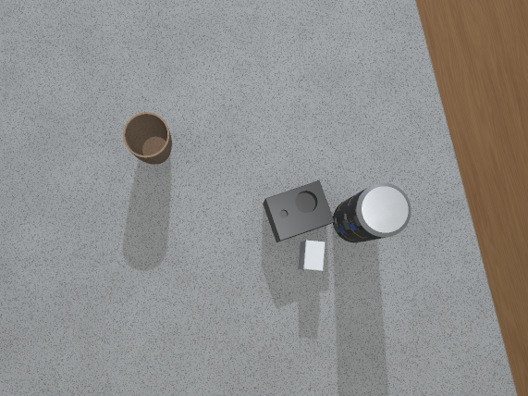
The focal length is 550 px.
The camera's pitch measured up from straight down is 8°.
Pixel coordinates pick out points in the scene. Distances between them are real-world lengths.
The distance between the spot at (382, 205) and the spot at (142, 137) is 29.2 cm.
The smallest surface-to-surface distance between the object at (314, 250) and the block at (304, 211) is 0.8 cm.
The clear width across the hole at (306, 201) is 2.5 cm.
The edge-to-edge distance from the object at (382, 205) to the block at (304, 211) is 0.7 cm.
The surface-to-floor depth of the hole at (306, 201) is 1.7 cm.
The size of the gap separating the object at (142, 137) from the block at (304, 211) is 12.1 cm.
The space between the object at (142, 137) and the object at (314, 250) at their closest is 18.2 cm.
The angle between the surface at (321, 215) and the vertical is 90°.
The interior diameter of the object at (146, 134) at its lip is 4.6 cm.
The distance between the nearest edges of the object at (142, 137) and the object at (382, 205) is 20.3 cm.
